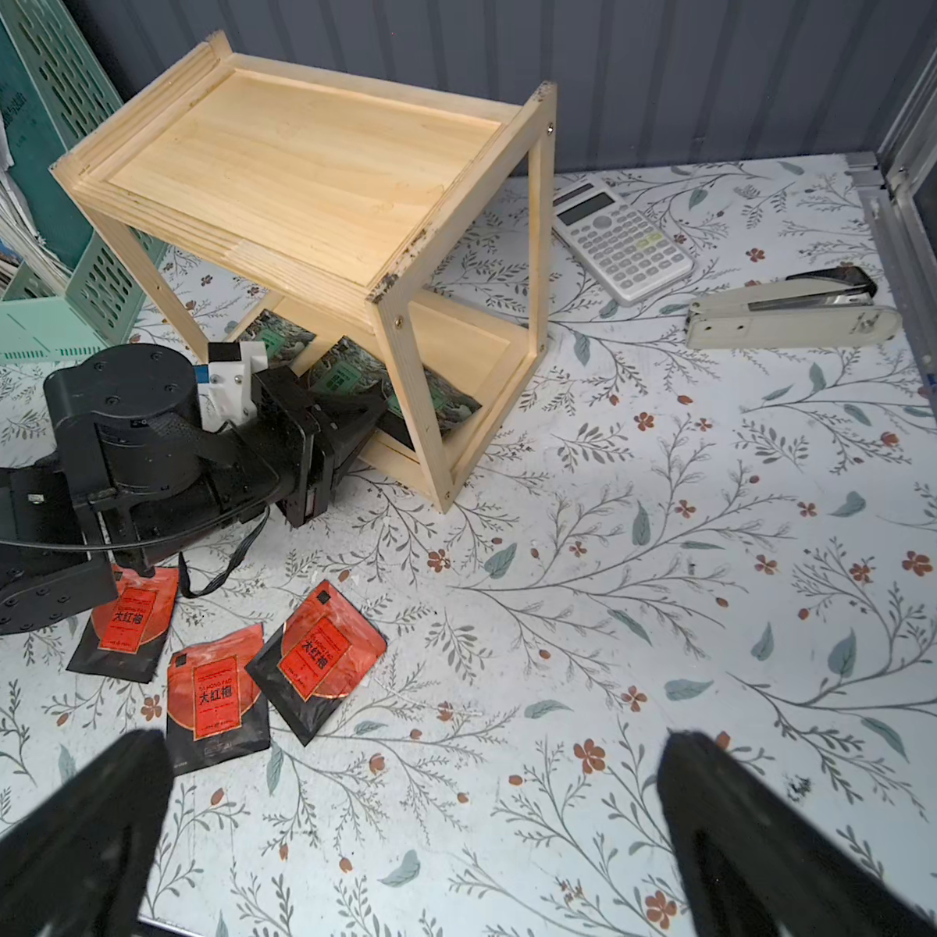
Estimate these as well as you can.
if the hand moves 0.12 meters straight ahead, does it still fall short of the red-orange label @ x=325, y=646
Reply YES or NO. YES
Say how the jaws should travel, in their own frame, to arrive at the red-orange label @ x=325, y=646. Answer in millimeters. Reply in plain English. The fingertips will meet the red-orange label @ x=325, y=646 after a gripper-frame move of 76 millimeters to the left, 214 millimeters down and 240 millimeters forward.
